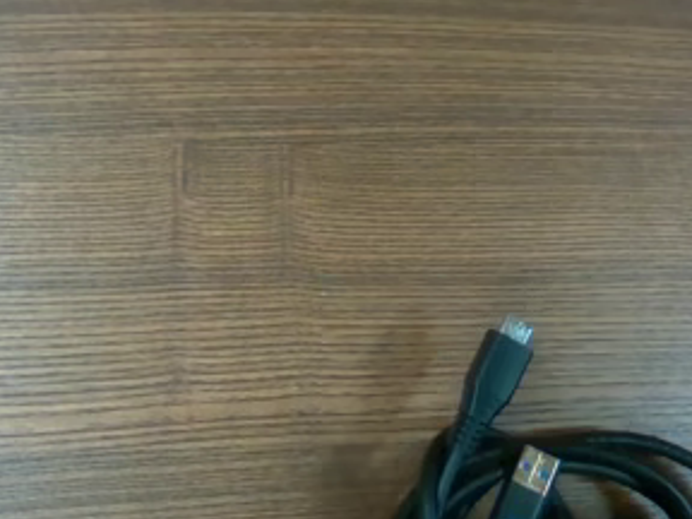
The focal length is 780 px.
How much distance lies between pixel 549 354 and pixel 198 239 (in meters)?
0.128

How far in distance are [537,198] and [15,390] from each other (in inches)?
7.42

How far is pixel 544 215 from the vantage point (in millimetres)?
285

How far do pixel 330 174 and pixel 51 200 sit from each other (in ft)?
0.304

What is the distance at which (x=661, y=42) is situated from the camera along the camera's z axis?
307mm

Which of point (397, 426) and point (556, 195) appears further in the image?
point (556, 195)

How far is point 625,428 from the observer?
279 mm

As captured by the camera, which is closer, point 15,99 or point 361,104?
point 15,99

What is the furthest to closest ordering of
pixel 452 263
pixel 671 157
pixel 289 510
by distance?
pixel 671 157
pixel 452 263
pixel 289 510

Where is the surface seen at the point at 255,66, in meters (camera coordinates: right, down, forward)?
(-0.032, -0.068, 0.270)

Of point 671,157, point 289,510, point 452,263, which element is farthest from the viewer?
point 671,157

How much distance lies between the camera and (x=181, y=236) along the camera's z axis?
25.6cm

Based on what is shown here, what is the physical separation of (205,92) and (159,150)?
0.026 meters

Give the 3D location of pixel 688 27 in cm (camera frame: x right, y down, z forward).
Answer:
(13.6, -9.2, 31.1)

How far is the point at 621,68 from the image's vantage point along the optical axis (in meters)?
0.301

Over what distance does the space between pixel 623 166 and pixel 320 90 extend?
0.118 metres

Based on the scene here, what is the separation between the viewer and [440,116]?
282 millimetres

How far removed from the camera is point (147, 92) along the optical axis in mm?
261

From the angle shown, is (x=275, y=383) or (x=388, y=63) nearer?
(x=275, y=383)

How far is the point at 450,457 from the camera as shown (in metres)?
0.245

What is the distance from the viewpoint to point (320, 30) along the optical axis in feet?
0.911

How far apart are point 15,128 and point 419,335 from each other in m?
0.150

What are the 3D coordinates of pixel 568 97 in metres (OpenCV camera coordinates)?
(0.083, -0.061, 0.295)
